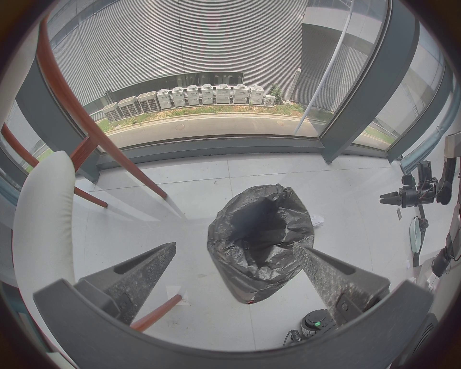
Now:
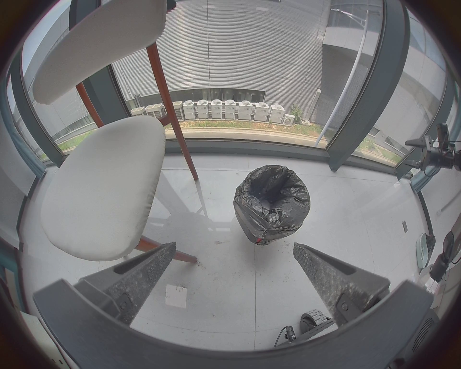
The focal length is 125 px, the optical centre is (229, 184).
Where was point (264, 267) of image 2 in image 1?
hidden
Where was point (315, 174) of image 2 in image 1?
[309, 170]
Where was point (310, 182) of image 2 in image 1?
[304, 179]
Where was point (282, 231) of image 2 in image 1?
[278, 286]
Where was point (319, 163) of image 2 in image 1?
[313, 156]
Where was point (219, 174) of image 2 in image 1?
[193, 186]
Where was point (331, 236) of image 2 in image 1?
[330, 244]
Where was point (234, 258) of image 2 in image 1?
[223, 290]
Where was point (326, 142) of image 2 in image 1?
[319, 130]
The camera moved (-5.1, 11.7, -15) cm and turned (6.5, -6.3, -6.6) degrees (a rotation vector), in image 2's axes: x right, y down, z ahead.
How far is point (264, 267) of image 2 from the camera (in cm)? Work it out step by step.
Same point in image 1: hidden, so can't triangulate
Depth ≈ 46.2 cm
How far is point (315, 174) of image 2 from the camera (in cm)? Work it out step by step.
Same point in image 1: (309, 170)
Lens distortion: too large to triangulate
Depth ≈ 74.9 cm
